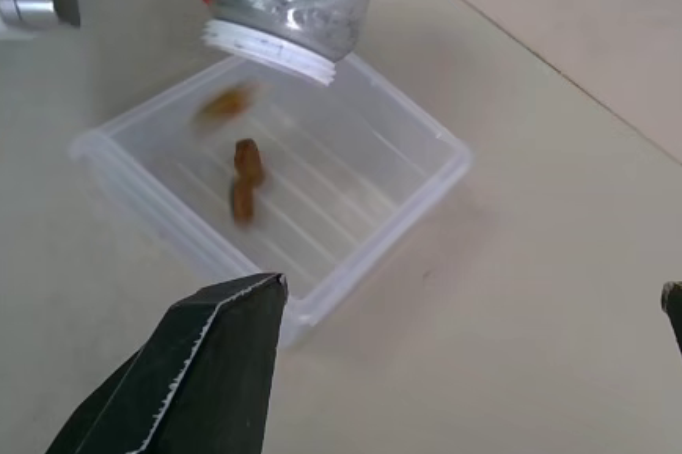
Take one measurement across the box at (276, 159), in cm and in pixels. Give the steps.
Real size ~ 10.9 cm
Endpoints: (191, 77), (379, 260)
Size in the image = sqrt((379 - 191)**2 + (260 - 77)**2) = 262 px
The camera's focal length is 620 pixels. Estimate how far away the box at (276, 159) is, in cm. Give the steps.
Depth = focal length * real size / size in the image = 620 * 10.9 / 262 = 25.8 cm
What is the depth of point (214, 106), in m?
0.26
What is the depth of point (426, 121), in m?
0.29
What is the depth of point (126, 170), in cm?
23.5
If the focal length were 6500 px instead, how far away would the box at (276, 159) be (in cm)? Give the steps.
Depth = focal length * real size / size in the image = 6500 * 10.9 / 262 = 270.4 cm
